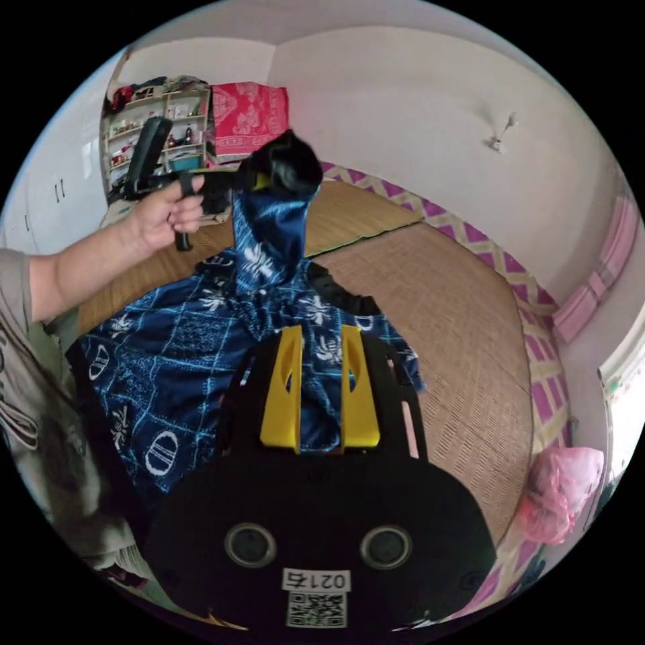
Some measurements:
Input: Who's farther from the camera here, point (315, 295) or point (418, 230)?
Output: point (418, 230)
Input: depth from camera for point (424, 362)
I need it in cm.
Output: 71.9
Input: Work out how far point (248, 334) is from the camera's viewpoint. I need it in cm.
Output: 60.6
Input: Along the viewing direction, how far away is point (193, 355) (cm)?
Output: 50.6
Input: Which of these is closer to the viewer: point (224, 277) or point (329, 271)?
Output: point (224, 277)
